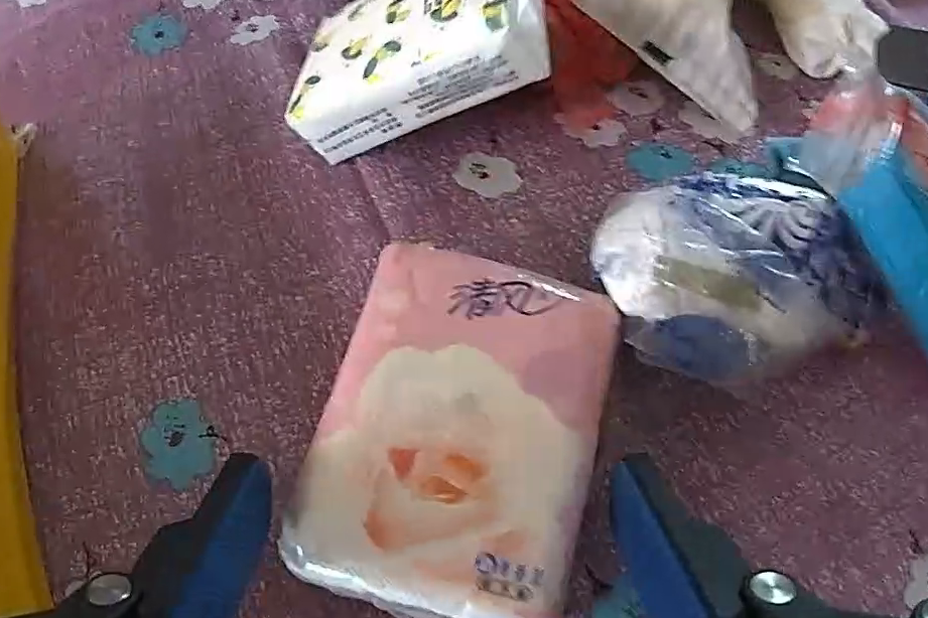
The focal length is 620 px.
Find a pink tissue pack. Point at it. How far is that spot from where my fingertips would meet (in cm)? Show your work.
Where the fingertips would meet: pixel (440, 460), depth ~ 13.1 cm
Pink tissue pack: pixel (454, 420), depth ~ 11.3 cm
Forward = object depth - fingertip depth = 11.3 - 13.1 = -1.8 cm
Right of the fingertips ~ 0.3 cm
Down from the fingertips ~ -1.2 cm
Straight-line distance = sqrt(forward**2 + right**2 + down**2) = sqrt((-1.8)**2 + 0.3**2 + (-1.2)**2) = 2.2 cm
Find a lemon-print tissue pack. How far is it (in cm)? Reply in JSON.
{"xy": [423, 56], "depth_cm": 15.0}
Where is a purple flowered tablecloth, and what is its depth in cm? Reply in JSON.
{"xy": [163, 186], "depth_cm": 18.2}
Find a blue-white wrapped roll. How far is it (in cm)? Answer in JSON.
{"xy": [726, 267], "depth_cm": 13.2}
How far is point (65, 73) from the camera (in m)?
0.216
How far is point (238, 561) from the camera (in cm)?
9.4
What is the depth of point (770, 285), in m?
0.131
